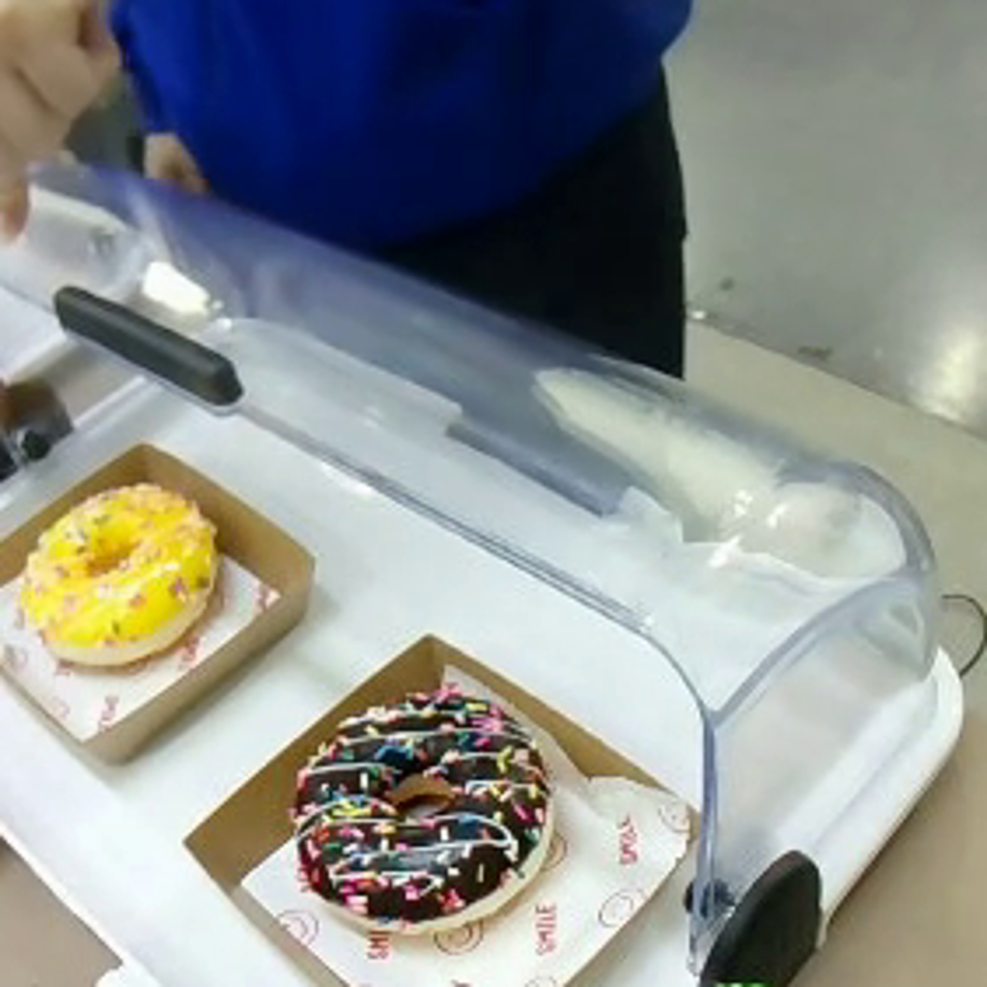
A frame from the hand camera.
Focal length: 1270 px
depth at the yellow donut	0.547 m
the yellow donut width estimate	0.090 m
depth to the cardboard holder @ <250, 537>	0.564 m
